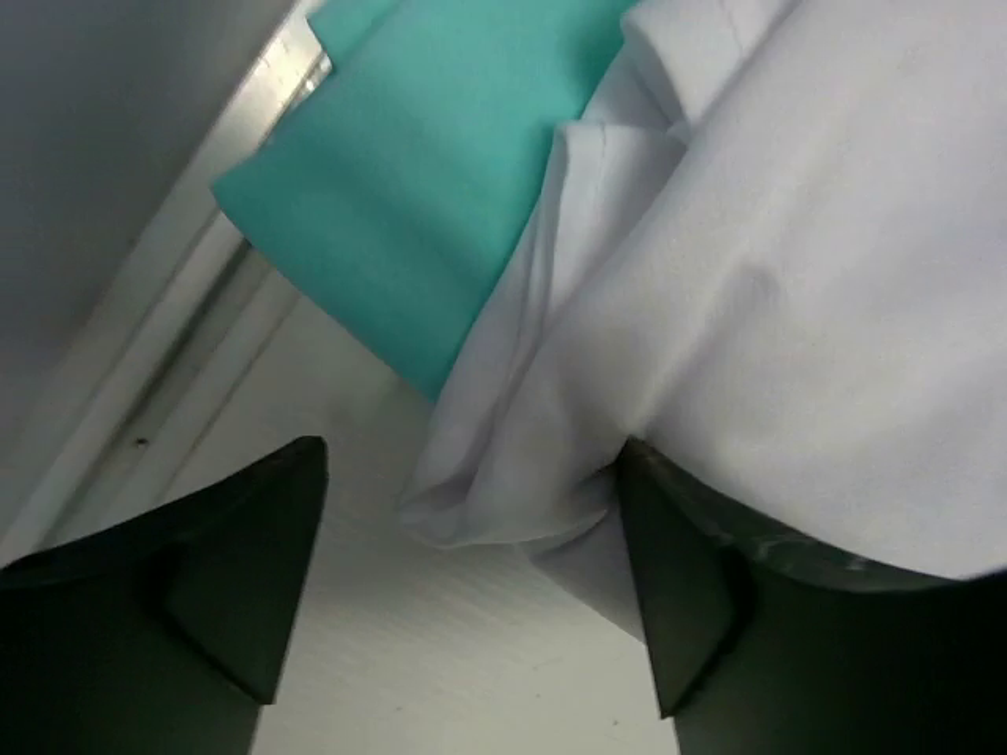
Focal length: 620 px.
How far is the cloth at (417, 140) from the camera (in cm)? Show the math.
Real size ≈ 5.1 cm
Endpoints: (317, 88), (534, 201)
Size in the image = √((534 - 317)² + (201 - 88)²) = 245 px
Distance from the camera = focal length × real size / size in the image = 620 × 5.1 / 245 = 12.9 cm
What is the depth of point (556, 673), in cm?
18.8
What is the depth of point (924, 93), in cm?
13.6
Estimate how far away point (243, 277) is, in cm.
15.6
